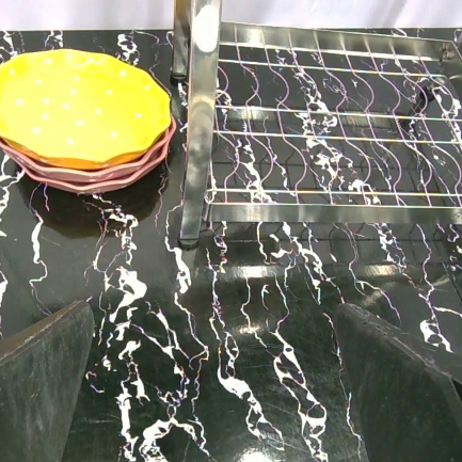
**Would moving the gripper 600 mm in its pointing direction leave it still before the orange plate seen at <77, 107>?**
no

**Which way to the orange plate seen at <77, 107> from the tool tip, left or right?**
left

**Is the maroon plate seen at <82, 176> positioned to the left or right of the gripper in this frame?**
left

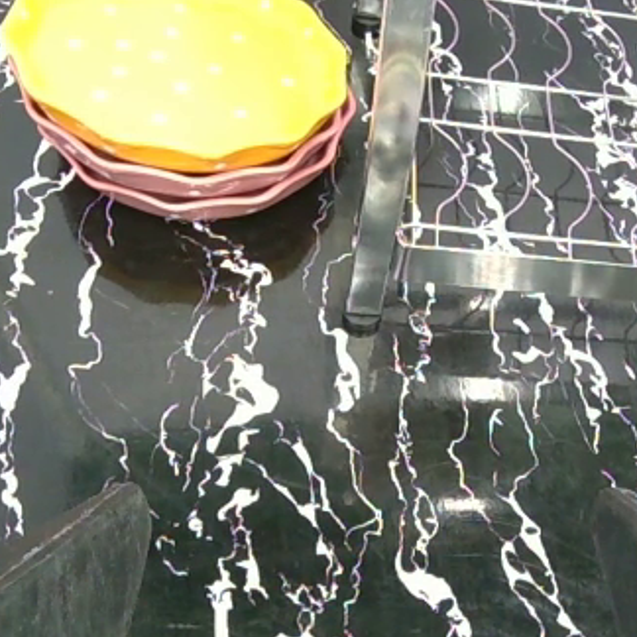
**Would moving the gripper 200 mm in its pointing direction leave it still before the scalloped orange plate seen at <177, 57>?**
yes

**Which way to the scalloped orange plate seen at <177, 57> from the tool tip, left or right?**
left

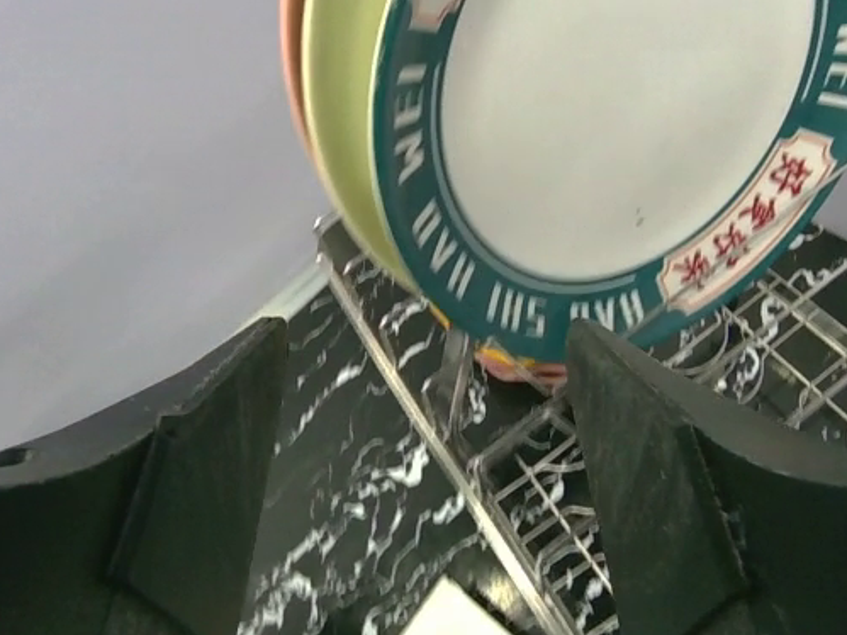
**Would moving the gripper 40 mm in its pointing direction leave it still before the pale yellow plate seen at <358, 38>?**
yes

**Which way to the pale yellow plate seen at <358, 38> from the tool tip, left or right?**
left

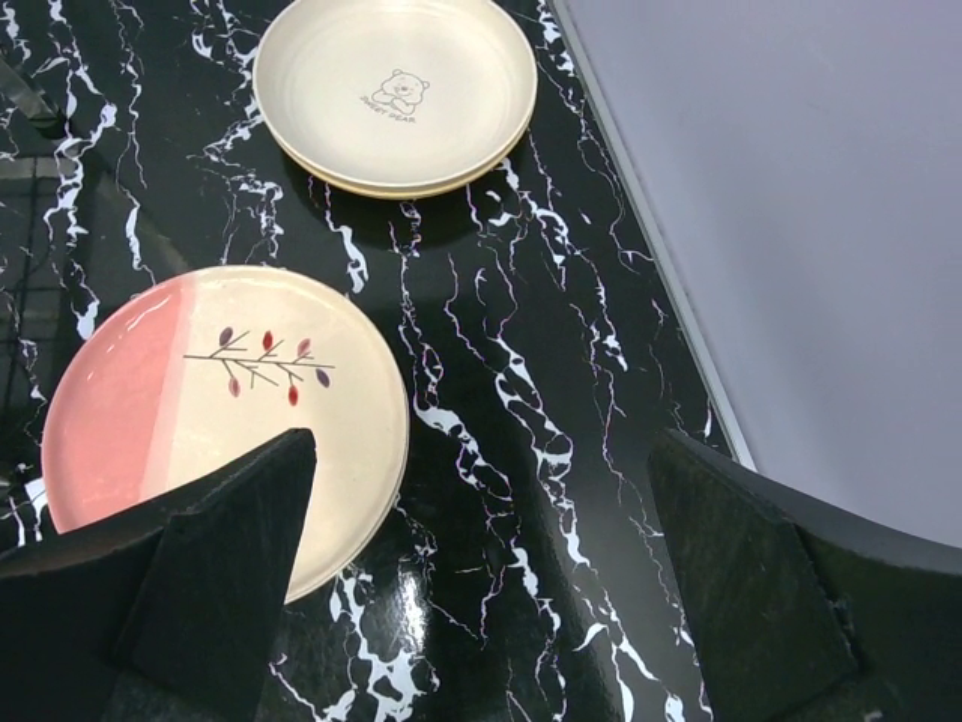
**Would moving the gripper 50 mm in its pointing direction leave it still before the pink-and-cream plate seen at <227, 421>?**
yes

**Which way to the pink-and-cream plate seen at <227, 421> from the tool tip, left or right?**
left

